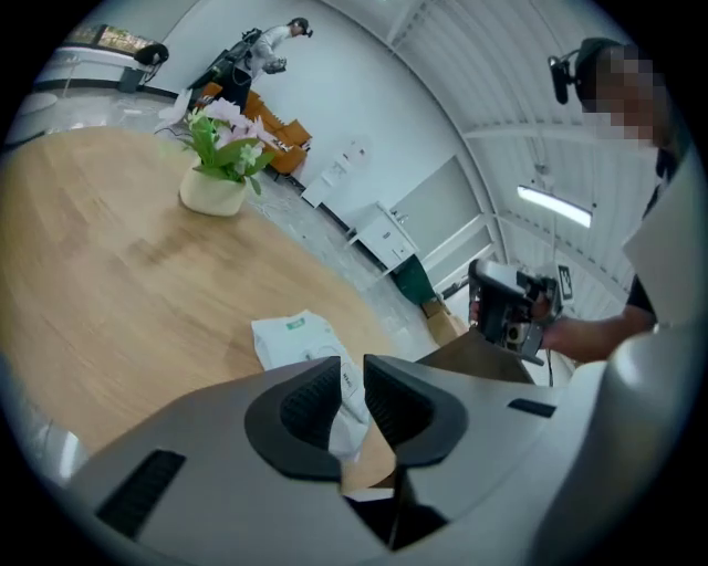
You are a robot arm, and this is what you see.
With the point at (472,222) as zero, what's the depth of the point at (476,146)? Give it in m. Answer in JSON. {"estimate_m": -1.23}
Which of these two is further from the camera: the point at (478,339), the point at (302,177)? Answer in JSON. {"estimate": "point at (302,177)"}
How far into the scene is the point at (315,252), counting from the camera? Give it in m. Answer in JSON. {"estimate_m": 1.60}
